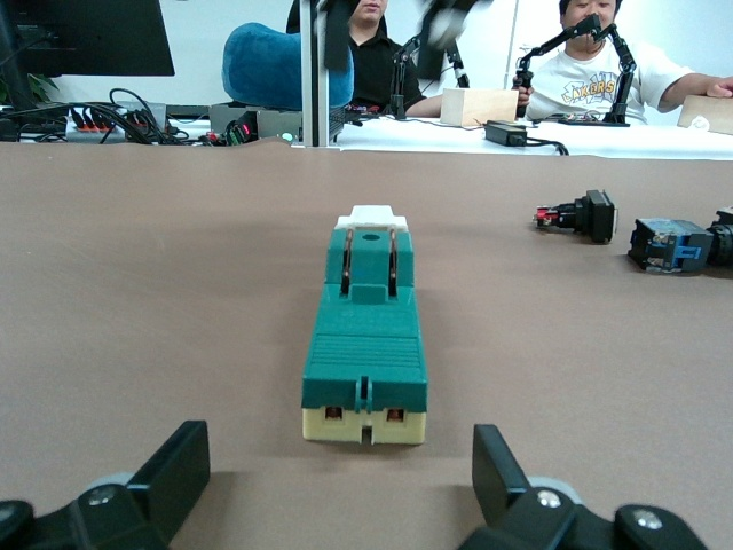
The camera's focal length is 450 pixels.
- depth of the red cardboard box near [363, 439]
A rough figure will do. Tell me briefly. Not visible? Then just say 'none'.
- none
